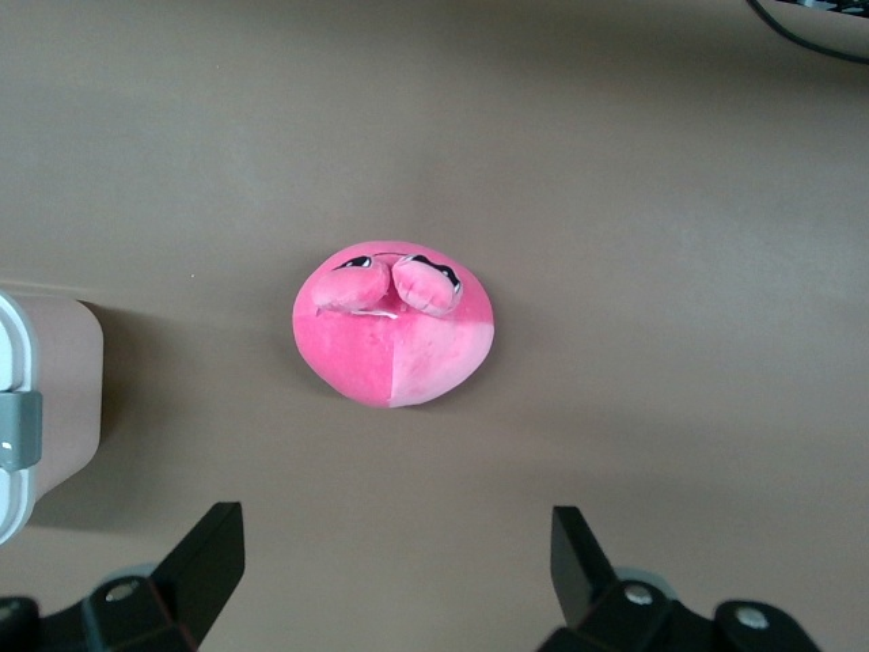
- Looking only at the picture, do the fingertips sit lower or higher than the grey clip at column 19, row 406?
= lower
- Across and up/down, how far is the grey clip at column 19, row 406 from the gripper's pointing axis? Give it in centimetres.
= left: 31.4 and down: 3.0
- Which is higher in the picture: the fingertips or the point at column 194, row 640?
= the fingertips
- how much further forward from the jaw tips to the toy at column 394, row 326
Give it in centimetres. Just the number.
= 27.2
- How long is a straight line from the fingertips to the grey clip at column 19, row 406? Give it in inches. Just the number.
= 15.7
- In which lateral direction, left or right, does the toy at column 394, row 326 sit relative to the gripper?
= left
